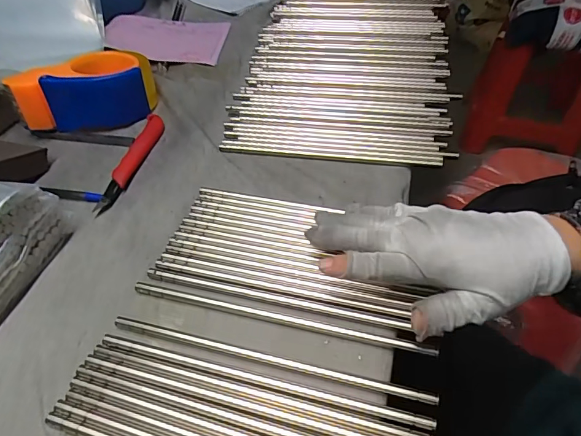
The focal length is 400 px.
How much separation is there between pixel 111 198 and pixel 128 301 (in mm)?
118

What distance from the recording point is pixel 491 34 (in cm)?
179.0

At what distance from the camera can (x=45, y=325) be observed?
31.0 cm

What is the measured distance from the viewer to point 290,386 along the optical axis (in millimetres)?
264

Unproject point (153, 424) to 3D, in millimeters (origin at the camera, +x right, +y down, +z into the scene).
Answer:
(-86, 129, 253)

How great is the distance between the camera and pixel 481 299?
0.256 metres

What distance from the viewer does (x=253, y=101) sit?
49.3 centimetres

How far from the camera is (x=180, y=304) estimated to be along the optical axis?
0.311 metres

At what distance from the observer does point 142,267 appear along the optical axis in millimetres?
337

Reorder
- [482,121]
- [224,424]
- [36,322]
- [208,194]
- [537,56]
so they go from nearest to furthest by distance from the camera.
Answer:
1. [224,424]
2. [36,322]
3. [208,194]
4. [537,56]
5. [482,121]

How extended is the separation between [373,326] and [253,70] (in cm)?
36.9

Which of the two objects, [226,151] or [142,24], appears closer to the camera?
[226,151]

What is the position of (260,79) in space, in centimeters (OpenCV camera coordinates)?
(-3.8, -17.6, 51.4)

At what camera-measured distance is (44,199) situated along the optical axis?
13.10 inches

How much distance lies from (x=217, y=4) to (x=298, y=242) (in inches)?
21.00

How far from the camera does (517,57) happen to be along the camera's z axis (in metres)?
1.221

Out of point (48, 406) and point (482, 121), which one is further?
point (482, 121)

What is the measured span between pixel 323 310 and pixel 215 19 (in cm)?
54.3

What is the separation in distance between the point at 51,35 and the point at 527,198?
2.475ft

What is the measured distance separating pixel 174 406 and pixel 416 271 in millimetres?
180

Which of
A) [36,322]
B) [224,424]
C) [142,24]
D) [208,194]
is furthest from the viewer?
[142,24]

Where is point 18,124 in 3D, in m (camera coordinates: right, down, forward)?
(-0.315, -0.109, 0.468)

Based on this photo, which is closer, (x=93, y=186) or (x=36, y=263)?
(x=36, y=263)
